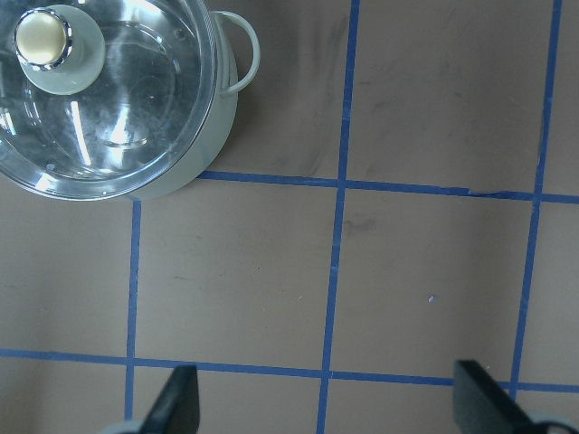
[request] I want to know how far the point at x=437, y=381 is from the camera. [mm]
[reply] 522 mm, roughly.
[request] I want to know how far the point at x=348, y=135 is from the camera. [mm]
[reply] 495 mm, roughly.
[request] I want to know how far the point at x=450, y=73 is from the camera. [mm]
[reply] 488 mm, roughly.
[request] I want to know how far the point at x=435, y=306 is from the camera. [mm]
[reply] 513 mm, roughly.
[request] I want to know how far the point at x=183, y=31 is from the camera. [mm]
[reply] 398 mm, roughly.
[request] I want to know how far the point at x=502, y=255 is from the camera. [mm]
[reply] 508 mm, roughly.
